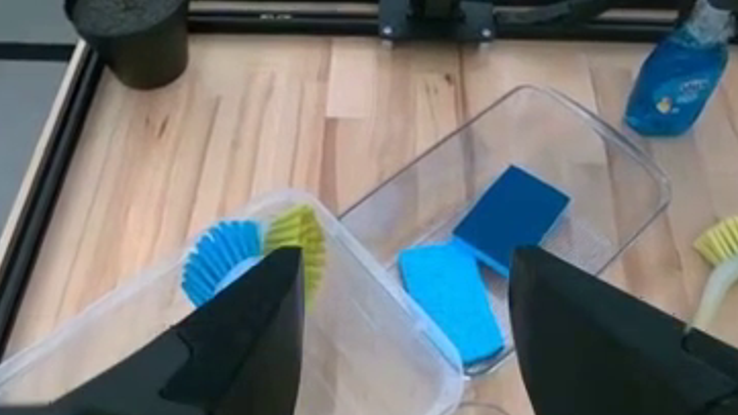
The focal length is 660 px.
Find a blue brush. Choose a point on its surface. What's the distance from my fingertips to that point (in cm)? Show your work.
Where the fingertips would meet: pixel (412, 281), depth ~ 11.0 cm
Blue brush: pixel (225, 254), depth ~ 40.9 cm
Ahead = object depth - fingertip depth = 40.9 - 11.0 = 29.9 cm
Right of the fingertips ~ -8.7 cm
Down from the fingertips ~ 3.6 cm
Distance = sqrt(ahead**2 + right**2 + down**2) = sqrt(29.9**2 + (-8.7)**2 + 3.6**2) = 31.3 cm
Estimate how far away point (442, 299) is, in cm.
54.0
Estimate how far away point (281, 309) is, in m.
0.084
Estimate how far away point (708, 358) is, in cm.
6.7
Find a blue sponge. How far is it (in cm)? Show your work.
Position in the image: (438, 268)
Edges: (430, 245), (472, 363)
Size in pixels = sqrt((472 - 430)**2 + (363 - 245)**2) = 125 px
Physical size ~ 10.2 cm
Depth = focal length * physical size / size in pixels = 660 * 10.2 / 125 = 53.9 cm
